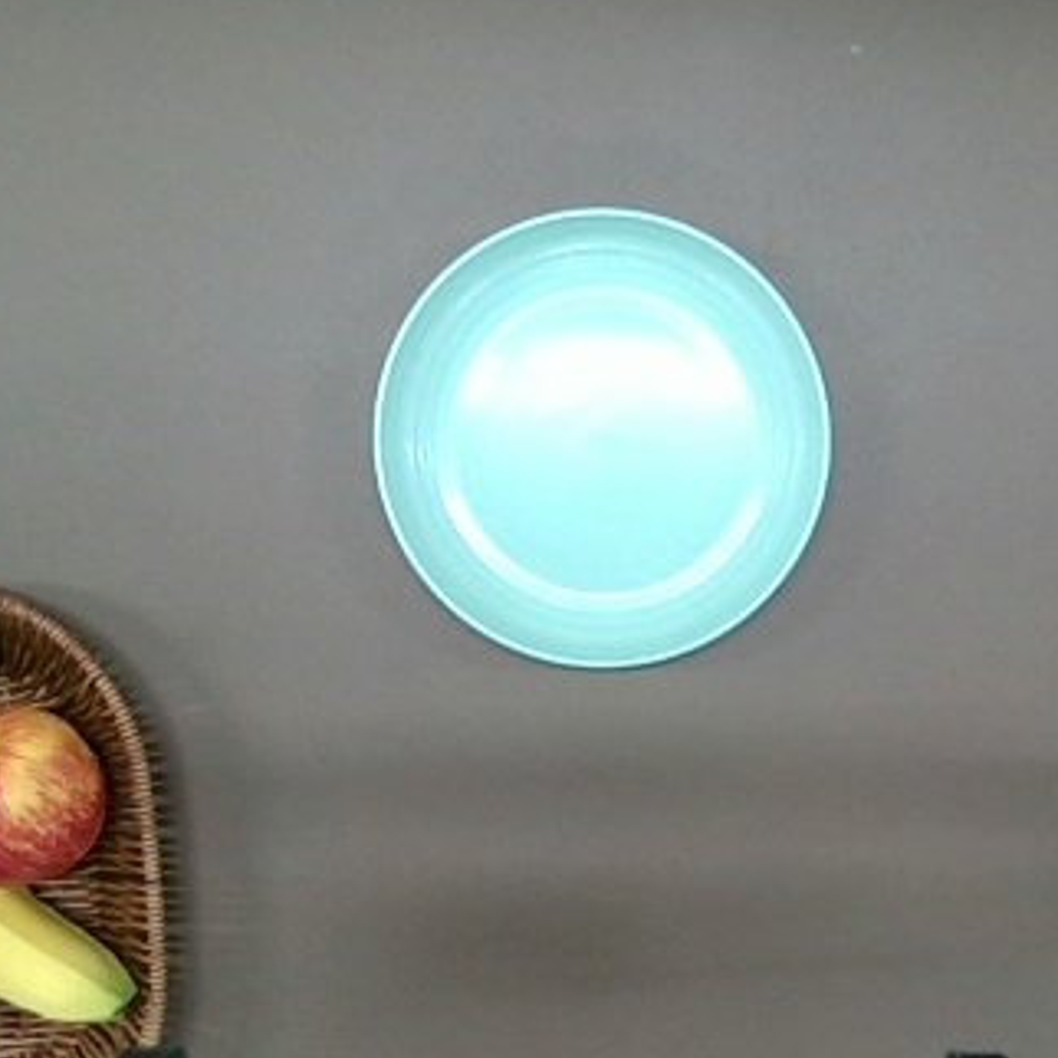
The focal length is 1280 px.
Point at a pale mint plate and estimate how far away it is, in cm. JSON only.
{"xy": [599, 389], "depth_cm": 57.0}
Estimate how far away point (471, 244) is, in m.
0.572
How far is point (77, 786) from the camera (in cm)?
53.5
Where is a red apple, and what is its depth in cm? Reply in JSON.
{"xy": [1, 800], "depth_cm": 51.5}
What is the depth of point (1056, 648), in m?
0.588
